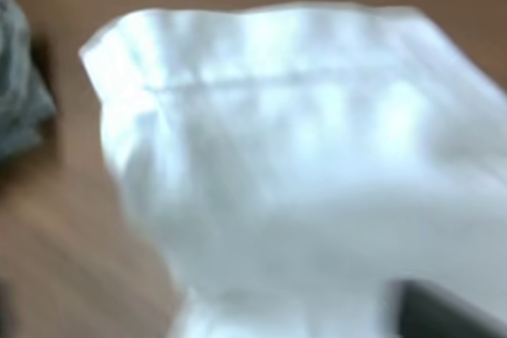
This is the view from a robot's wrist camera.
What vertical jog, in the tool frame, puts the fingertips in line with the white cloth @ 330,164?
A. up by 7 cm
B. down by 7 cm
B. down by 7 cm
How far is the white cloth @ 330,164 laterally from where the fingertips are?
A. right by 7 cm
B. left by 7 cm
A. right by 7 cm
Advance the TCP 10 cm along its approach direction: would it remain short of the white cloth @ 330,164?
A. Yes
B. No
A. Yes
